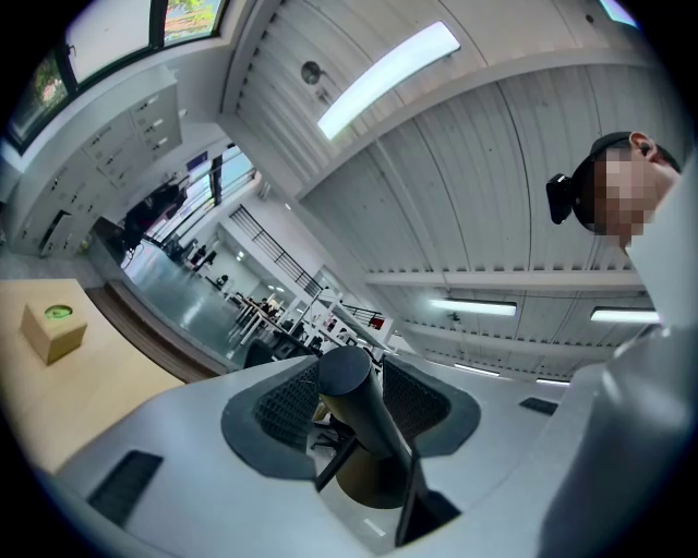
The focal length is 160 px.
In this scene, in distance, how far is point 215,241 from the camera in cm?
548.7

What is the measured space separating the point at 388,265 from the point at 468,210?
1.545 m

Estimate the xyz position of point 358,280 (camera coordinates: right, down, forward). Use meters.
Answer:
(0.146, 0.081, 3.234)

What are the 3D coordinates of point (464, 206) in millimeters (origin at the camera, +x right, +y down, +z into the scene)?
(1089, -676, 1336)

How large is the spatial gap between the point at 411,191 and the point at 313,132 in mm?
1289

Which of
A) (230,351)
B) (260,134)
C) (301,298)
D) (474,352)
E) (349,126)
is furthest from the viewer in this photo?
(301,298)

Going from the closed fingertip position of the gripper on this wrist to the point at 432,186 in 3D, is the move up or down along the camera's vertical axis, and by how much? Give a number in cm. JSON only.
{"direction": "up", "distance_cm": 91.5}

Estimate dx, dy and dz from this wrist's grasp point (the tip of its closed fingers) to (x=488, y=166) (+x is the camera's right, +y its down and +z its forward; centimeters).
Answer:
(109.4, -94.3, 83.5)

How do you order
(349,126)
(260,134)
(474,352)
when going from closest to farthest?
(349,126), (260,134), (474,352)

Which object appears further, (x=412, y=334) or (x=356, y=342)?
(x=412, y=334)

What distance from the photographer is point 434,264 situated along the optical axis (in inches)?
83.90

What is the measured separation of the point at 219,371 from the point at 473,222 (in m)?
3.281

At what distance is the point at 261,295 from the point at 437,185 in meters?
7.140

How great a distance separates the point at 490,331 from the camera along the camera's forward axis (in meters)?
2.533

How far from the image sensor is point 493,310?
162.2 centimetres

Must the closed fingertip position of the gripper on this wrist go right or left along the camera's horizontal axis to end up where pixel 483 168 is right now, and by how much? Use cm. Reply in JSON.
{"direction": "right", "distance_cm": 107.5}

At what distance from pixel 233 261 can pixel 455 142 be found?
747.4cm

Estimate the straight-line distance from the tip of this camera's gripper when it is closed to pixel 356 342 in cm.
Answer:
282.6

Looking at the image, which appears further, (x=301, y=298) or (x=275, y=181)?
(x=301, y=298)

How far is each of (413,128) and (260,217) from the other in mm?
5895

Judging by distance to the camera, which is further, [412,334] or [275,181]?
[412,334]

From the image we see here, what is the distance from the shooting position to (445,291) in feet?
7.977

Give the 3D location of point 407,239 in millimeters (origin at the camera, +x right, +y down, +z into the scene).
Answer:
(744, -493, 2081)

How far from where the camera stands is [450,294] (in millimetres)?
2418

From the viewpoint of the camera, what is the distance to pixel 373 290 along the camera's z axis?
3500 mm

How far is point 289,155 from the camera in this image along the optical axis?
6.257ft

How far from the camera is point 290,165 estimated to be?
6.736ft
